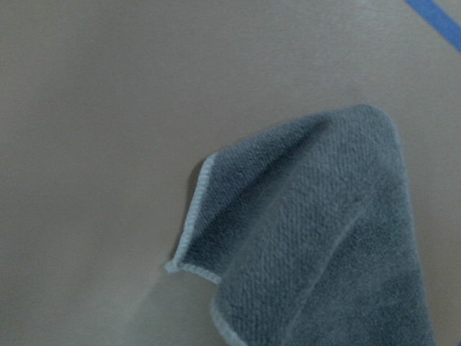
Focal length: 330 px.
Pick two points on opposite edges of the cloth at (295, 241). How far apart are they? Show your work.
Actual size: about 13.5 cm
Endpoints: (168, 263), (413, 222)
Size in the image = sqrt((413 - 168)^2 + (263 - 222)^2) = 248 px
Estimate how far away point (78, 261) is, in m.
0.17
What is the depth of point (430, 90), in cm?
18.1
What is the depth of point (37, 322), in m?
0.17
